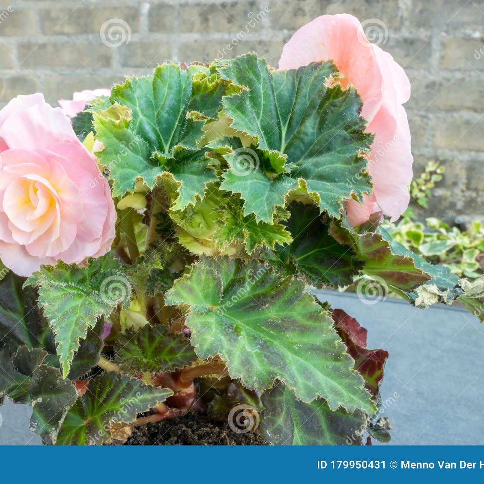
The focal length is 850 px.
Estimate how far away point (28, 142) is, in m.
0.53
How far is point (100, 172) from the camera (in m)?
0.52
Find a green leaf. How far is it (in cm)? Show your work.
Position in the image: (268, 330)
Opposite edges: (182, 277), (373, 406)
Size in pixels = √((373 − 182)² + (406 − 277)²) = 230 px
Real size ≈ 14.0 cm
Distance from the camera = focal length × real size ÷ size in pixels = 850 × 14.0 ÷ 230 = 51.7 cm
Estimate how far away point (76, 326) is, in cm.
49.9
